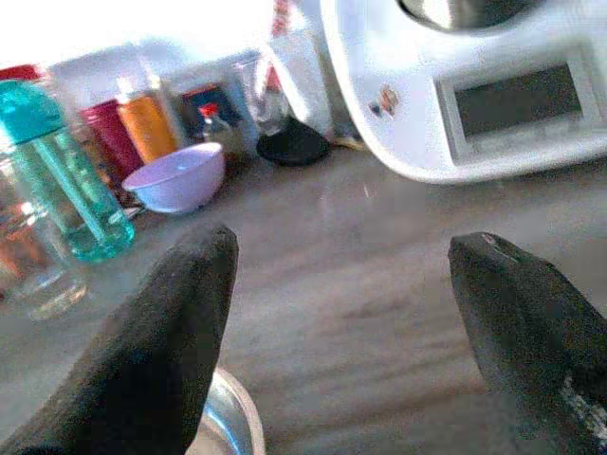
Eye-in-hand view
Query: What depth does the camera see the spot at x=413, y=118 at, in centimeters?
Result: 31.9 cm.
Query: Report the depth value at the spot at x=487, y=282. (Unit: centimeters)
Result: 8.0 cm.
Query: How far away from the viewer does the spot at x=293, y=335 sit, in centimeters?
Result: 24.0 cm.
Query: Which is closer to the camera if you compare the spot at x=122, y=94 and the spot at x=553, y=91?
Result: The spot at x=553, y=91.
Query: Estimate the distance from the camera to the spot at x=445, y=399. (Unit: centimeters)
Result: 17.5 cm.
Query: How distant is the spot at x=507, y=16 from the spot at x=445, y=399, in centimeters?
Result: 29.8 cm.
